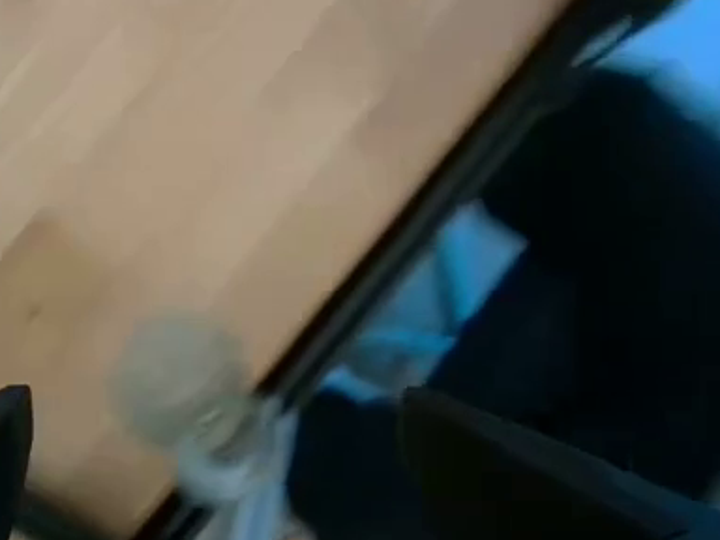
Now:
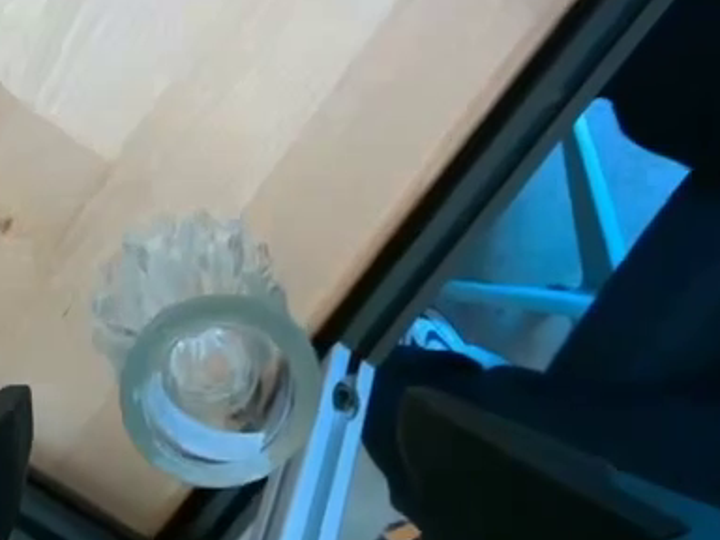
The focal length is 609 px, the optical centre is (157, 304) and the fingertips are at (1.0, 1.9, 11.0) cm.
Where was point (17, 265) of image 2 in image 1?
[42, 340]
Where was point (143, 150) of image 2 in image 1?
[142, 261]
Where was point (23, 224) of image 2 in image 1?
[49, 310]
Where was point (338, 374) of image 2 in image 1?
[272, 416]
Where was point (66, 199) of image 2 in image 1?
[83, 294]
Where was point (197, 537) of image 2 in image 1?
out of view
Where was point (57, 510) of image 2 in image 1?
[54, 522]
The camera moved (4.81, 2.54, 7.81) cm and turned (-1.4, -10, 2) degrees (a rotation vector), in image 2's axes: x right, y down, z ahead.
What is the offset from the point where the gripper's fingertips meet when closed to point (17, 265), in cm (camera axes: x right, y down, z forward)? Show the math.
In image 1: (42, 340)
Lens distortion: small
Without the rotation = (42, 340) rotated by (1.4, 10, -2) degrees = (151, 327)
Disparity in x = 151 - 17 = 134 px
Pixels from centre = 151 - 157 = -6 px
Depth = (focal length × move right - pixels from centre × move ahead) / disparity = (609 × 4.81 - (-6) × 7.81) / 134 = (2929.29 - (-46.86)) / 134 = 2976.15 / 134 = 22.2 cm
Right of the camera = (x - centre x) × depth / focal length = (17 - 157) × 22.2 / 609 = -5.1 cm
Down from the camera = (y - centre y) × depth / focal length = (265 - 304) × 22.2 / 609 = -1.4 cm
Offset = (right, down, depth) - fingertips = (-5.1, -1.4, 22.2) - (1.0, 1.9, 11.0) = (-6.1, -3.3, 11.2) cm
Would closing now pinch that exact spot? no
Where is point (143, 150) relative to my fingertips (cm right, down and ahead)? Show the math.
In image 1: (142, 261)
Lens distortion: small
Without the rotation = (142, 261) rotated by (1.4, 10, -2) degrees = (247, 244)
Disparity in x = 247 - 143 = 104 px
Pixels from centre = 247 - 157 = 90 px
Depth = (focal length × move right - pixels from centre × move ahead) / disparity = (609 × 4.81 - 90 × 7.81) / 104 = (2929.29 - 702.9) / 104 = 2226.39 / 104 = 21.4 cm
Right of the camera = (x - centre x) × depth / focal length = (143 - 157) × 21.4 / 609 = -0.5 cm
Down from the camera = (y - centre y) × depth / focal length = (150 - 304) × 21.4 / 609 = -5.4 cm
Offset = (right, down, depth) - fingertips = (-0.5, -5.4, 21.4) - (1.0, 1.9, 11.0) = (-1.5, -7.3, 10.4) cm
Would closing now pinch that exact spot? no
